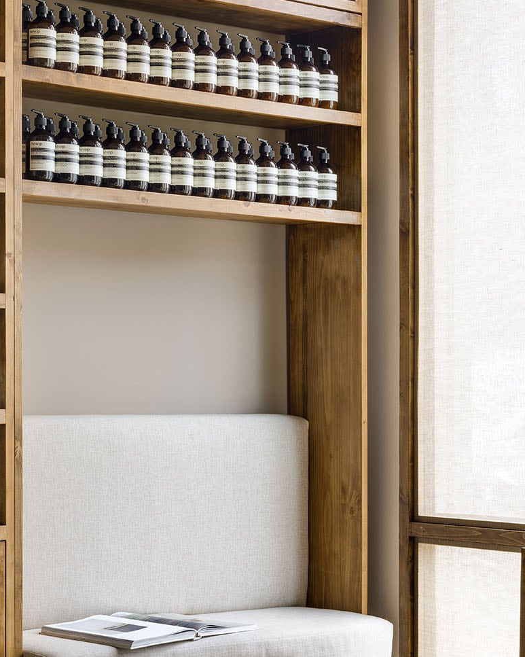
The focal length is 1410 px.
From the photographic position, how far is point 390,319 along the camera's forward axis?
453cm

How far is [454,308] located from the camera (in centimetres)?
393

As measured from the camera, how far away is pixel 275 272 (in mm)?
4675

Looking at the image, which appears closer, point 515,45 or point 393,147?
point 515,45

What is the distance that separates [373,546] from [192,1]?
178cm

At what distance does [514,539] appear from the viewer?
3.66 m

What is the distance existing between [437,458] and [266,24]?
1.45 m

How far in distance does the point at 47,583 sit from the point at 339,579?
3.22ft

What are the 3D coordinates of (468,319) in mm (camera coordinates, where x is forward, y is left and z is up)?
(3882, -569, 25)

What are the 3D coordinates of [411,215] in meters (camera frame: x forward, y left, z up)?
(4.03, -0.43, 0.32)

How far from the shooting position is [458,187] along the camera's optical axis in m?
3.94

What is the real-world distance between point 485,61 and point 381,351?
106 cm

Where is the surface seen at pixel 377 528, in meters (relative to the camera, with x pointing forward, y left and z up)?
(4.53, -0.37, -0.65)

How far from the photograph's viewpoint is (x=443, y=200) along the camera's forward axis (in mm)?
3985

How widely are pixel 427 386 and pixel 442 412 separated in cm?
9

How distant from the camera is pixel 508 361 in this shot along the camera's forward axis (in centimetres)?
376

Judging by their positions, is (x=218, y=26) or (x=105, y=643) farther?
(x=218, y=26)

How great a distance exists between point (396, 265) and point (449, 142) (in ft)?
2.08

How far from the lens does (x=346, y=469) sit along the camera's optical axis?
442 cm

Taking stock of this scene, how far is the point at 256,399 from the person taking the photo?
4.58 meters
